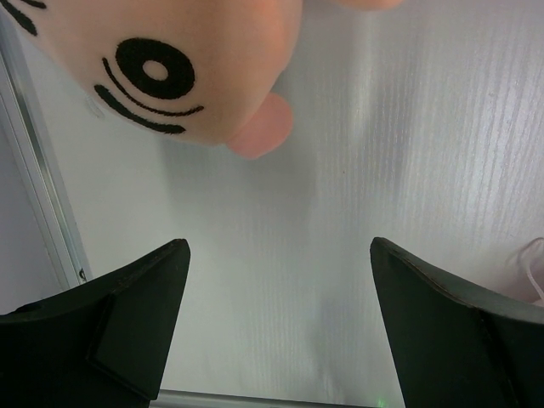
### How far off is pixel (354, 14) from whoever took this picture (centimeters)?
16.0 centimeters

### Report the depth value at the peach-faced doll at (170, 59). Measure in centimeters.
9.9 centimeters

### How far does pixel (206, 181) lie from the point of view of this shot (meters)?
0.205 meters

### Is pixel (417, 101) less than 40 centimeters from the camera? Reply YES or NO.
YES

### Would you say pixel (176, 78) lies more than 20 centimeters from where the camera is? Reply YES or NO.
NO

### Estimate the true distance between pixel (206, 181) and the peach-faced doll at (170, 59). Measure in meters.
0.110 meters

